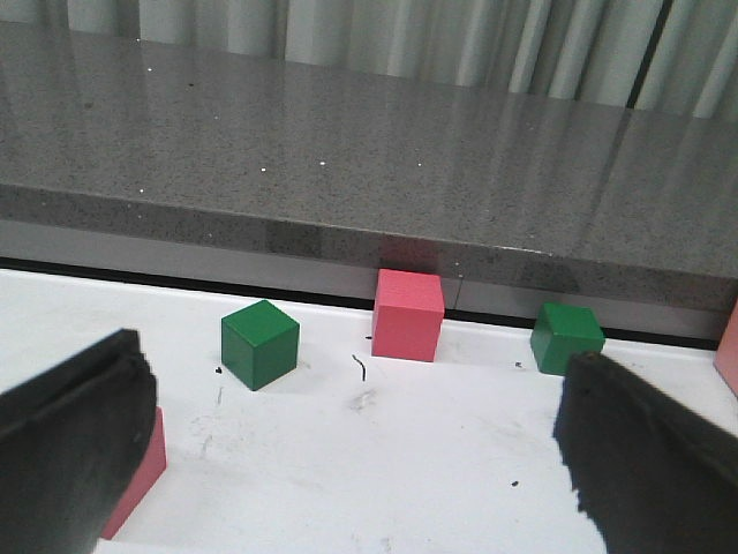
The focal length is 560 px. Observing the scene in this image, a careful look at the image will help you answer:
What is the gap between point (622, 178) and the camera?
0.76 m

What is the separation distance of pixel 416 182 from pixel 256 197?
0.628 feet

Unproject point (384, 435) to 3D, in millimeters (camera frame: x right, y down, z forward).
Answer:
(12, 147, 452)

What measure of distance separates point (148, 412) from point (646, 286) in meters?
0.56

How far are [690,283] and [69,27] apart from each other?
1116mm

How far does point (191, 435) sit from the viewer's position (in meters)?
0.43

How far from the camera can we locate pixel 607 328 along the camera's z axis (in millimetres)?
599

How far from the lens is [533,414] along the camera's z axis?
492 millimetres

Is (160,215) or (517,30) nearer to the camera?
(160,215)

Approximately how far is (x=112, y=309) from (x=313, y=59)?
70.7 cm

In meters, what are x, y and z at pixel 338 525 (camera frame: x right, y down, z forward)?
(-0.021, 0.184, 0.382)

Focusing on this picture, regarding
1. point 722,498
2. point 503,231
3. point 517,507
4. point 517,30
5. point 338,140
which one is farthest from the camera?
point 517,30

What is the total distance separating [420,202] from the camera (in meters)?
0.61

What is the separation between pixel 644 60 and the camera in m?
1.09

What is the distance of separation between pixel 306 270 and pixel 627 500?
1.651 ft

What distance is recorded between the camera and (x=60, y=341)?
0.50m

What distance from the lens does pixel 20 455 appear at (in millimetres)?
66

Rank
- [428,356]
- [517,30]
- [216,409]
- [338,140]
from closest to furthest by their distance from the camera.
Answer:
[216,409], [428,356], [338,140], [517,30]

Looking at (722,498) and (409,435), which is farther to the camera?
(409,435)

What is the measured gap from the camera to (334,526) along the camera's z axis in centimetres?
38.1

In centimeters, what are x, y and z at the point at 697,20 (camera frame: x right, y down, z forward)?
(60.9, -43.0, 106.0)

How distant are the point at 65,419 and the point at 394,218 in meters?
0.51

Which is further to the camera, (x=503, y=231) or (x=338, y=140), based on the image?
(x=338, y=140)
